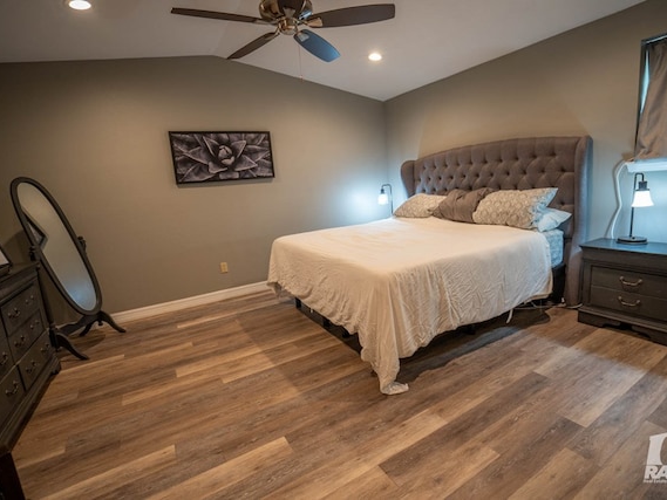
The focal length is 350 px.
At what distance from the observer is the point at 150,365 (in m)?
2.63

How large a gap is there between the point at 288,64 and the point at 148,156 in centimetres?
173

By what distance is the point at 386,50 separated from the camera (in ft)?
11.0

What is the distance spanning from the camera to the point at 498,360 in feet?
7.34

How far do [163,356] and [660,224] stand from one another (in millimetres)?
3864

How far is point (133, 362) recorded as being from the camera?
2.71 meters

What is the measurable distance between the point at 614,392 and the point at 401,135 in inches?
146

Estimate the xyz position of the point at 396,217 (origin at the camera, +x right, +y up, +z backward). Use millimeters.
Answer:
(761, 391, -4145)

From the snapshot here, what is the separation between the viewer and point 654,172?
245cm

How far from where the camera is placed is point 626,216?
2660mm

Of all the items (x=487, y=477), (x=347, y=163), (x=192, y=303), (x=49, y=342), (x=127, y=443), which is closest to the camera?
(x=487, y=477)

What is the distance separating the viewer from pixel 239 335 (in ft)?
9.90

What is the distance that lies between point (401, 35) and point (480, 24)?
0.65m

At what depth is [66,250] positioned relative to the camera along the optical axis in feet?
10.4

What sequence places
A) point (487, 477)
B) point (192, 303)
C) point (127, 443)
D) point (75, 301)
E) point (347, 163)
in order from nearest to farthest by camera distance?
point (487, 477)
point (127, 443)
point (75, 301)
point (192, 303)
point (347, 163)

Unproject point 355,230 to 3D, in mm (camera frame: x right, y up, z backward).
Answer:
(217, 188, -3312)

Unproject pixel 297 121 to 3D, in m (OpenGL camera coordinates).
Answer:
(-0.42, 1.53, -4.19)

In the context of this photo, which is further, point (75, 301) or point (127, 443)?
point (75, 301)

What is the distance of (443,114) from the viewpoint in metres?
4.03

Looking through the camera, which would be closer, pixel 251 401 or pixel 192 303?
pixel 251 401

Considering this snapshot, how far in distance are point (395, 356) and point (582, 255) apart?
178cm

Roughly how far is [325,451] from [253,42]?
2451mm

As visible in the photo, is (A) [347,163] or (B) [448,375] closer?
(B) [448,375]
